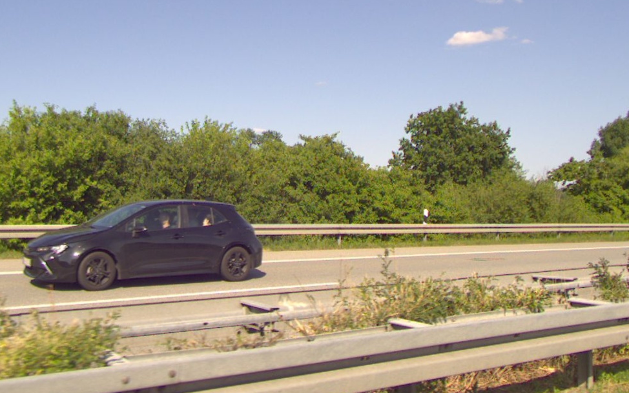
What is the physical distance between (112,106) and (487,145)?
30444mm

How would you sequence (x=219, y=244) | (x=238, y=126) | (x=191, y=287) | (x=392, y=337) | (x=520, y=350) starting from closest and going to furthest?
(x=392, y=337) → (x=520, y=350) → (x=191, y=287) → (x=219, y=244) → (x=238, y=126)

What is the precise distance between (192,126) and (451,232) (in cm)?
1013

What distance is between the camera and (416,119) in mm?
50201

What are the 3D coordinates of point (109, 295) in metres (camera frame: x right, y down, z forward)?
(-3.02, 1.41, 9.06)

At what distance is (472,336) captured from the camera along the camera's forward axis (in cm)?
412

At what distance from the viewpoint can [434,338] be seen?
12.7 feet

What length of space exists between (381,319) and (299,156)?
22.1 meters

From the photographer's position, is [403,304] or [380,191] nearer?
[403,304]

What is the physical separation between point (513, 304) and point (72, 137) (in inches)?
606

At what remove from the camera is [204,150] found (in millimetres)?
21582

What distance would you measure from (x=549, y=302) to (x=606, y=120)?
229 ft

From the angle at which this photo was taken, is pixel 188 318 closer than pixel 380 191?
Yes

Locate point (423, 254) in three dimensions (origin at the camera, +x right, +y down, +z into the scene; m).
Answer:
(2.69, 1.42, 16.72)

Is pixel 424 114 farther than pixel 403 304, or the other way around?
pixel 424 114

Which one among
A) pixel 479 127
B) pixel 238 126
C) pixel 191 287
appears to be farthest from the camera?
pixel 479 127

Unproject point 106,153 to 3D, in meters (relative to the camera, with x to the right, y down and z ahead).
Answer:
(-6.61, -1.30, 19.56)

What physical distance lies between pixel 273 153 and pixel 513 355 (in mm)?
21168

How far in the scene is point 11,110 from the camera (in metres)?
18.8

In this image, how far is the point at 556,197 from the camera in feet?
115

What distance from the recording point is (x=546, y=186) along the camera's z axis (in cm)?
3344

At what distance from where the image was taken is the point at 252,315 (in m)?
4.80

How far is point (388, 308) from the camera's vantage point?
14.3 ft
